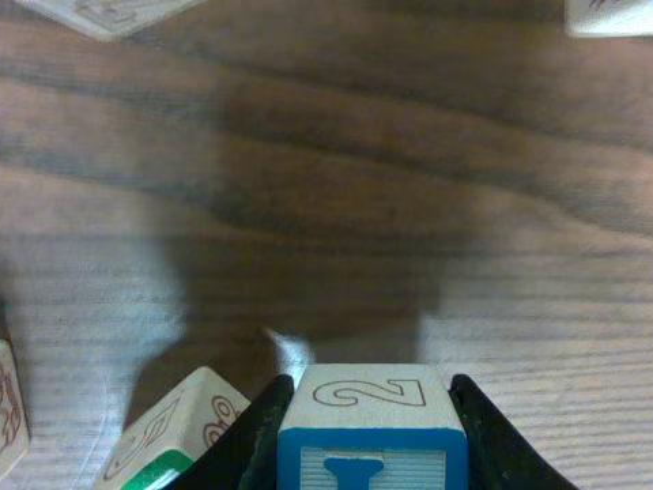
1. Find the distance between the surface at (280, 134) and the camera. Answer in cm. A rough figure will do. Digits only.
10
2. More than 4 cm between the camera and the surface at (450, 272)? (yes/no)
yes
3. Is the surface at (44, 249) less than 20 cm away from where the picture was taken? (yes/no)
yes
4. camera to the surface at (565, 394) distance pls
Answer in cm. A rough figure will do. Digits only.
12
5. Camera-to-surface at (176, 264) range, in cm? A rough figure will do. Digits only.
10
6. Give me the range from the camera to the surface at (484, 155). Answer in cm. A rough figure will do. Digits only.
10
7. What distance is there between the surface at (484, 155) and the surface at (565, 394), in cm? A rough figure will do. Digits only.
7
